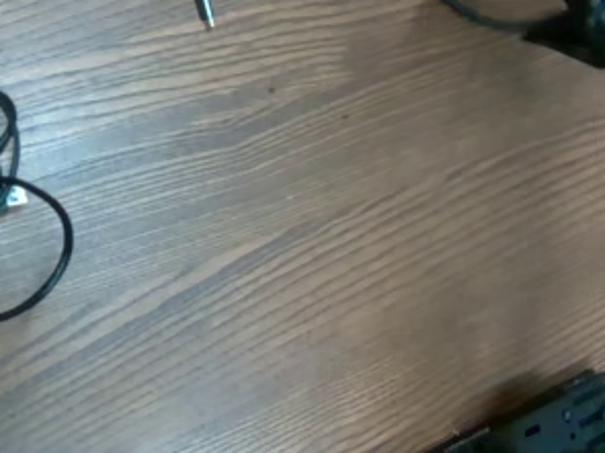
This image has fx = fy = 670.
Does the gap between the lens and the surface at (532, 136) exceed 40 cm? Yes.
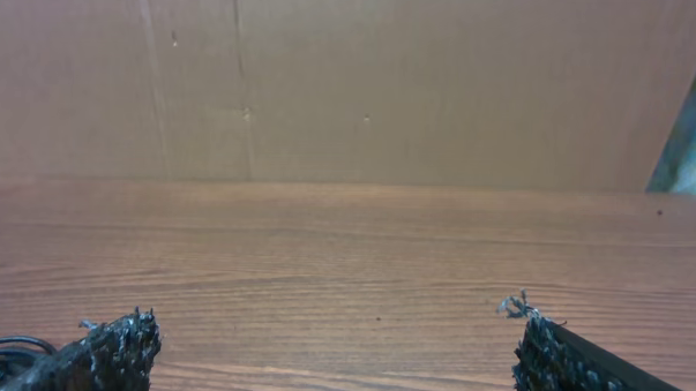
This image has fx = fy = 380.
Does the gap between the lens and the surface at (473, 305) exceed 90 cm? No.
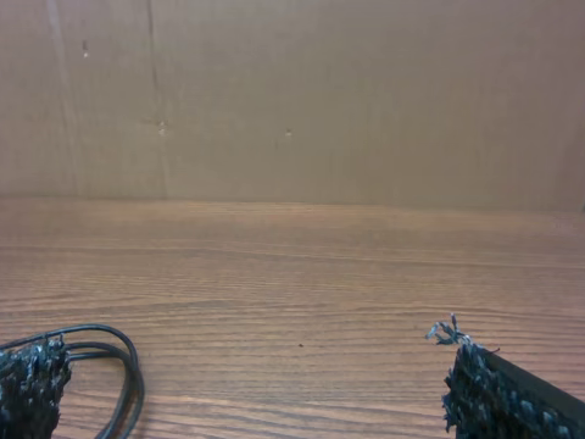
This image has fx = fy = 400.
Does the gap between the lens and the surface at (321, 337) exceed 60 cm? No.
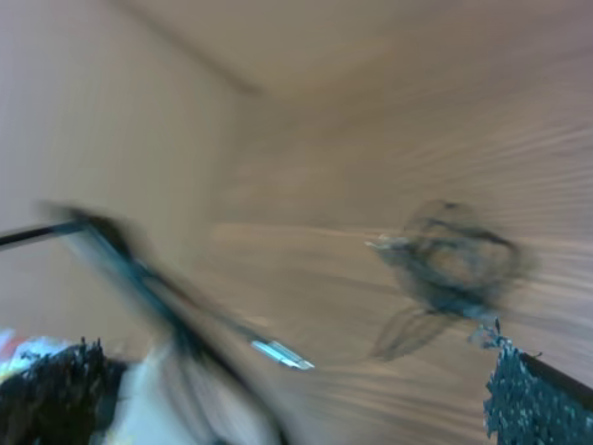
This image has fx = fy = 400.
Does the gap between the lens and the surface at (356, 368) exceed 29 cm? Yes.
